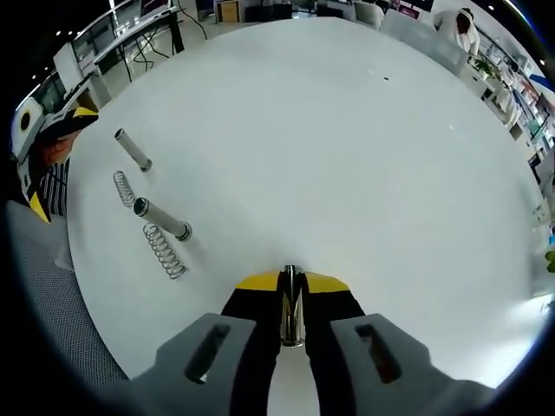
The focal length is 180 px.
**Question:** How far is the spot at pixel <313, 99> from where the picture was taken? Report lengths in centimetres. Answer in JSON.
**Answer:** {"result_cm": 23.9}

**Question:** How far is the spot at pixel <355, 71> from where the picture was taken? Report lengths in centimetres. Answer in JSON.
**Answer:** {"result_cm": 31.4}

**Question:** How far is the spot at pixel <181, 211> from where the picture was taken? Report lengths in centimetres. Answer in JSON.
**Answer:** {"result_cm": 15.2}

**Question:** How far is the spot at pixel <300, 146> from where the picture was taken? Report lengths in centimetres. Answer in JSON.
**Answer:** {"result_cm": 19.0}

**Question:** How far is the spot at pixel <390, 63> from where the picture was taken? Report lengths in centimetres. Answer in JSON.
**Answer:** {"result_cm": 40.8}

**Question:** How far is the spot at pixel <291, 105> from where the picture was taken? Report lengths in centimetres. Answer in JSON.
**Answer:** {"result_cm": 22.8}

